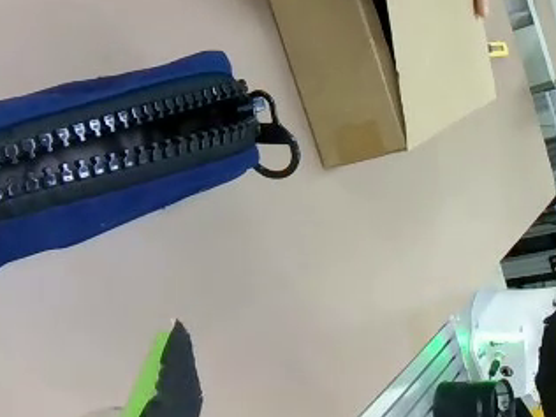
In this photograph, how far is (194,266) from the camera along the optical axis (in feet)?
1.444

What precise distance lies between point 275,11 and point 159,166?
285 millimetres

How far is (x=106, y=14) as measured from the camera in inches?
16.11

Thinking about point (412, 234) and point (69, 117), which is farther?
point (412, 234)

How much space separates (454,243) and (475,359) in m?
0.346

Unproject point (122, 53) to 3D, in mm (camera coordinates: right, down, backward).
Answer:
(-107, -103, -416)

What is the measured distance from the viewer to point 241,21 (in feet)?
1.682

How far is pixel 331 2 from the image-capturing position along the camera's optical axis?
0.503 metres

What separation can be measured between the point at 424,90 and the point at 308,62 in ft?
0.340

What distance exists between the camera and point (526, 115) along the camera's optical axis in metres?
1.016

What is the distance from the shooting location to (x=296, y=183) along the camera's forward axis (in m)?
0.534

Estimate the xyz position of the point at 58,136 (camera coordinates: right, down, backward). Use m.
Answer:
(-0.098, -0.031, -0.272)

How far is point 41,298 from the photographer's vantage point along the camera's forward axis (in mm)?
349

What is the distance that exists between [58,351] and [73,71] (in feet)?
0.565

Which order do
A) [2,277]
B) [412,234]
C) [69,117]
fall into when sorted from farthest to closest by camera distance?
[412,234] → [2,277] → [69,117]

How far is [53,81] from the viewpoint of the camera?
37.3 cm

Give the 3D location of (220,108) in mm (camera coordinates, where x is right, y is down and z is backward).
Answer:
(-31, -54, -343)

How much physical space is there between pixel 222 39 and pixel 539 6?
1.637m

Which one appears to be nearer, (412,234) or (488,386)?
(412,234)

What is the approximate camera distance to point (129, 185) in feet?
0.964

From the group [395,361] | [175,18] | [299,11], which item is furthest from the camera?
[395,361]

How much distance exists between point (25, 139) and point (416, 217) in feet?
1.609
